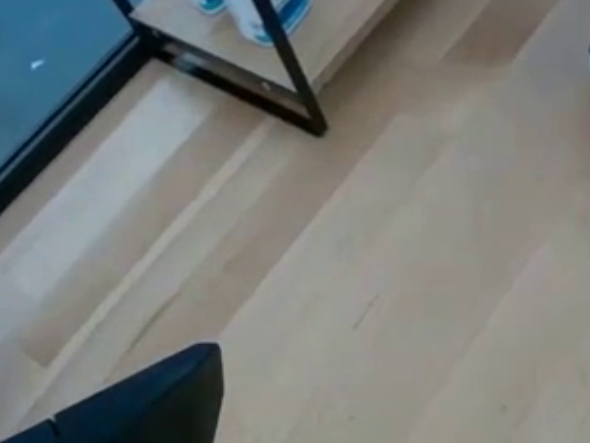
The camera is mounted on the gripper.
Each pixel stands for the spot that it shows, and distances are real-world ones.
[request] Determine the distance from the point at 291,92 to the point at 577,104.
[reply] ~19.6 centimetres
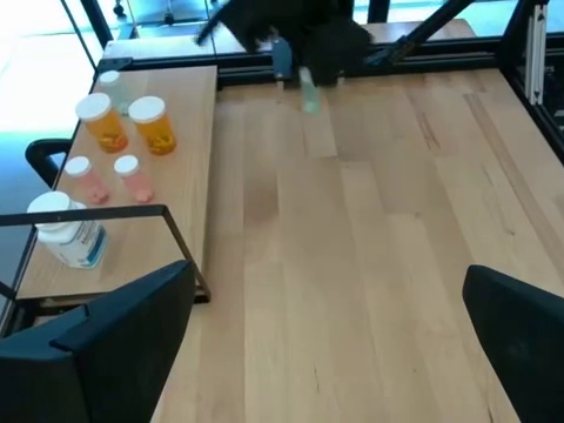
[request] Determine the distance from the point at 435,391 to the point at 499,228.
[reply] ~23.3 centimetres
